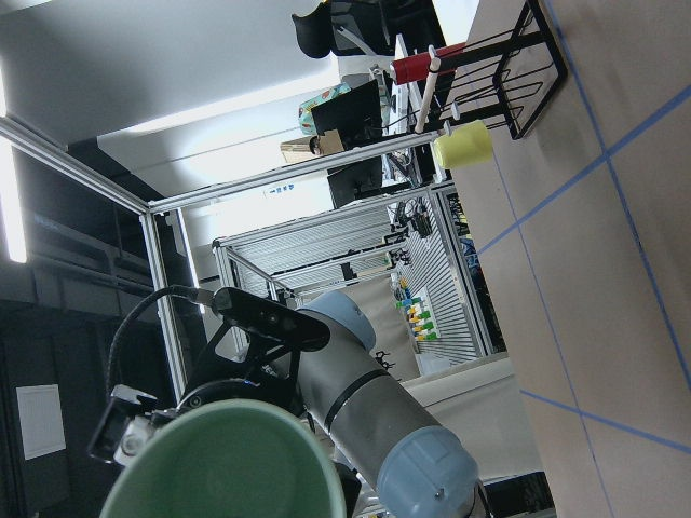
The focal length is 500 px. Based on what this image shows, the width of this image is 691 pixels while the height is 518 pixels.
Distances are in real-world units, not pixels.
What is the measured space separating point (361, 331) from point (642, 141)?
0.397 m

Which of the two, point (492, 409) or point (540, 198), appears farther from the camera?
point (492, 409)

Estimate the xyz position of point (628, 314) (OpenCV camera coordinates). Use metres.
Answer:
(0.408, 0.083, 0.717)

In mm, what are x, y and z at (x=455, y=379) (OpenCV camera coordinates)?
(373, 417, 1701)

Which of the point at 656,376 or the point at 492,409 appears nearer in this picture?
the point at 656,376

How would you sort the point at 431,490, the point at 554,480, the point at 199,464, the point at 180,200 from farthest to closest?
the point at 180,200 > the point at 554,480 > the point at 431,490 > the point at 199,464

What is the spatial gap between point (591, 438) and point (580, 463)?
12.7 centimetres

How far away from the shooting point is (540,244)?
0.969m

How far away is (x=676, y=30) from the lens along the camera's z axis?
480 mm

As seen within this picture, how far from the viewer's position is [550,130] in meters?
0.799

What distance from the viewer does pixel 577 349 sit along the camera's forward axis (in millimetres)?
930

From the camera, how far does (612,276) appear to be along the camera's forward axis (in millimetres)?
732

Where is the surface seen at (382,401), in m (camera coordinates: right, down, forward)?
(0.031, 0.122, 0.421)

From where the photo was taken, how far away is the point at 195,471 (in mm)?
277

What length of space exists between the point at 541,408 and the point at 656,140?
0.857 m

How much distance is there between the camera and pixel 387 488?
38.7 cm

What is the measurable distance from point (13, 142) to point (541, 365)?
1252 millimetres

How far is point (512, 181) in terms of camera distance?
1.028m

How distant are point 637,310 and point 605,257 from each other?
0.303ft

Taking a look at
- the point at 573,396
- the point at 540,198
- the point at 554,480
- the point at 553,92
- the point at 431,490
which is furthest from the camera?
the point at 554,480

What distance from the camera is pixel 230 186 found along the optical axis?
1621 millimetres

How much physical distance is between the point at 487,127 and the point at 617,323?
390 millimetres

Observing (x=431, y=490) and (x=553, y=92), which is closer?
(x=431, y=490)
